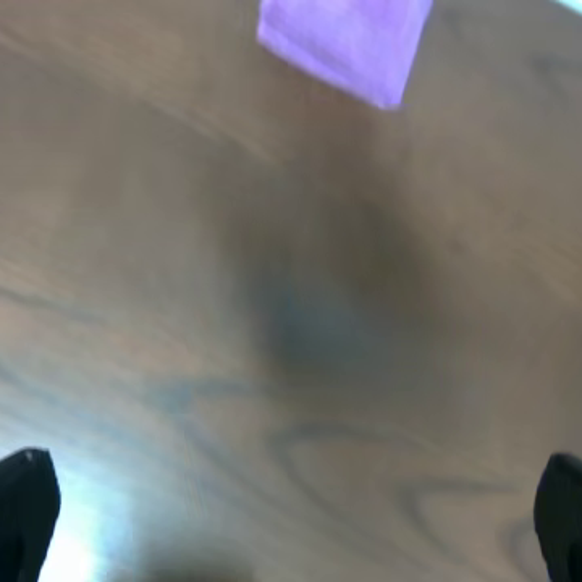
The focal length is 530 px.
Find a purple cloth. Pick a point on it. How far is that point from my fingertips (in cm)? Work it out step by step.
Where the fingertips would meet: pixel (286, 477), depth ≈ 9.5 cm
Purple cloth: pixel (346, 39), depth ≈ 46.8 cm
Forward = object depth - fingertip depth = 46.8 - 9.5 = 37.3 cm
Right of the fingertips ≈ 5.0 cm
Down from the fingertips ≈ -26.0 cm
Total distance = √(forward² + right² + down²) = √(37.3² + 5.0² + (-26.0)²) = 45.7 cm
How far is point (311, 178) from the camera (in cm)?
46.6
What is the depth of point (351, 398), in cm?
42.6
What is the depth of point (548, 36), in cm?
57.3
